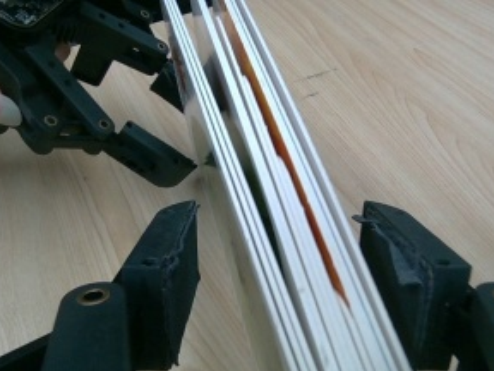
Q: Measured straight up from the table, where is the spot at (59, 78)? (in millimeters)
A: It's 94mm up.
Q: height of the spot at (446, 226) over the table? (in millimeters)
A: Its height is 0mm.
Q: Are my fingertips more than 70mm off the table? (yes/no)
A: Yes.
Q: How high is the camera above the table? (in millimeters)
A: The camera is at 192mm.
